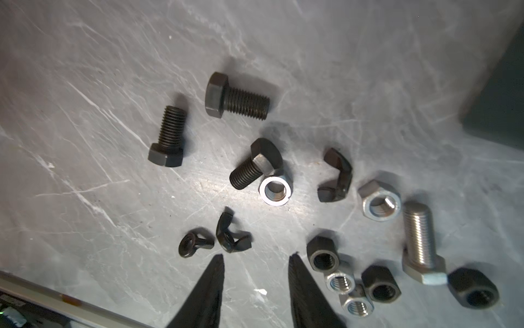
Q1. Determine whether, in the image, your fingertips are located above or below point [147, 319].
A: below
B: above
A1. B

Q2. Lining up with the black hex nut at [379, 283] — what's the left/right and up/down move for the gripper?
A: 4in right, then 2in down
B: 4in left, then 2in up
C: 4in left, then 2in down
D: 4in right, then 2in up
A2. A

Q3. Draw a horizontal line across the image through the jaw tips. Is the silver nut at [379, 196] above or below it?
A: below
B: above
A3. B

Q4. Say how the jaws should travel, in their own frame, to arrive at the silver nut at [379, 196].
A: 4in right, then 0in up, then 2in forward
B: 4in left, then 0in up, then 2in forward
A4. A

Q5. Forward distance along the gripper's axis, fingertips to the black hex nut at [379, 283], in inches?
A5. 1in

